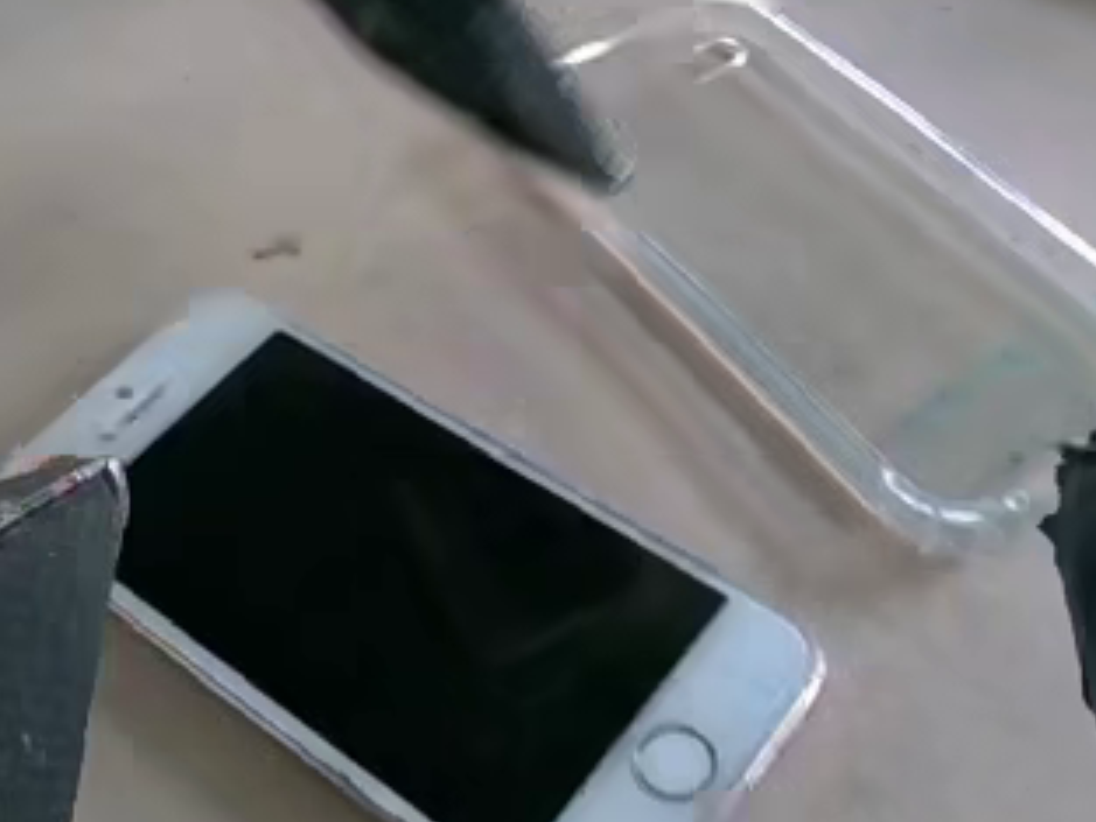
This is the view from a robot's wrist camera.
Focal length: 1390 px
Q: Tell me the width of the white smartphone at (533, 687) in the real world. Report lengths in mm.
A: 57
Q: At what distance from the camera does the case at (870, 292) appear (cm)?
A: 24.2
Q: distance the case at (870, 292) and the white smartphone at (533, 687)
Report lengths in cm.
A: 9.7
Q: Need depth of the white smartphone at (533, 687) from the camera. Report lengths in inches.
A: 7.6
